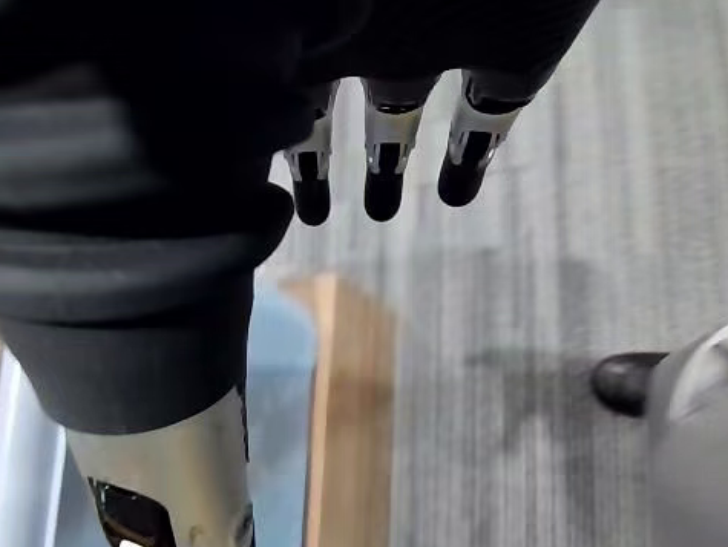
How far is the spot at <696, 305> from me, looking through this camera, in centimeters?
54.0 centimeters.
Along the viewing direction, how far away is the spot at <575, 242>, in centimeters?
59.9 centimeters.
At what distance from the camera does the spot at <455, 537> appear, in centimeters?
55.4 centimeters.
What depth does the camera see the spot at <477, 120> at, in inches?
5.4 inches.
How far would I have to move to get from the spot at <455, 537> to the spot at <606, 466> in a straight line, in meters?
0.189 meters.
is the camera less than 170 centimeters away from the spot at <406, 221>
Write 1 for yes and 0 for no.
1
